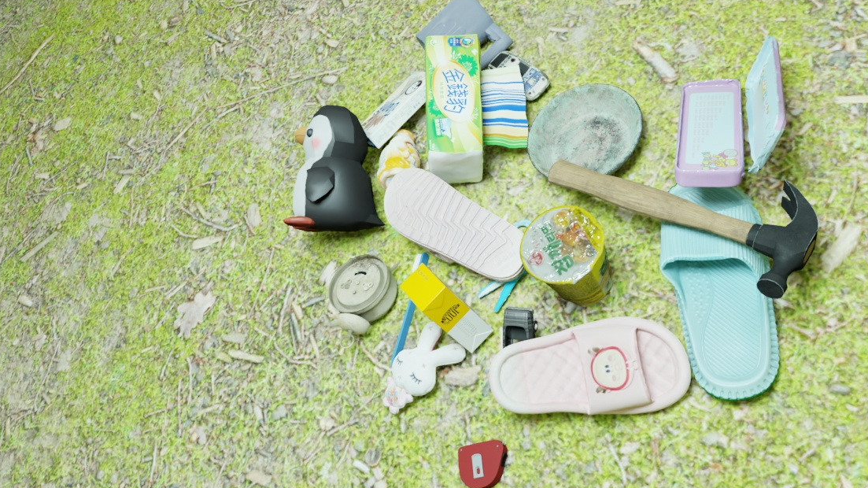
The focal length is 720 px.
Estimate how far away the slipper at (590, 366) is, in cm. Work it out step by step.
Edge pixels: (489, 367), (689, 367)
Real span across the view ≈ 22.2 cm
Span in pixels = 689 - 489 = 200 px
Depth = focal length × real span / span in pixels = 720 × 22.2 / 200 = 79.9 cm
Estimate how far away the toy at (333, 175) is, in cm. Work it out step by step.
Edge pixels: (332, 105), (332, 231)
Real span across the view ≈ 18.5 cm
Span in pixels = 231 - 105 = 126 px
Depth = focal length × real span / span in pixels = 720 × 18.5 / 126 = 105.7 cm
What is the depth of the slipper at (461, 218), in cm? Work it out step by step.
Edge pixels: (387, 184), (522, 270)
Real span across the view ≈ 21.8 cm
Span in pixels = √((522 - 387)² + (270 - 184)²) = 160 px
Depth = focal length × real span / span in pixels = 720 × 21.8 / 160 = 98.1 cm
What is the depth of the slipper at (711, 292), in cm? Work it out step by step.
Edge pixels: (706, 187), (730, 400)
Real span across the view ≈ 23.7 cm
Span in pixels = √((730 - 706)² + (400 - 187)²) = 214 px
Depth = focal length × real span / span in pixels = 720 × 23.7 / 214 = 79.7 cm
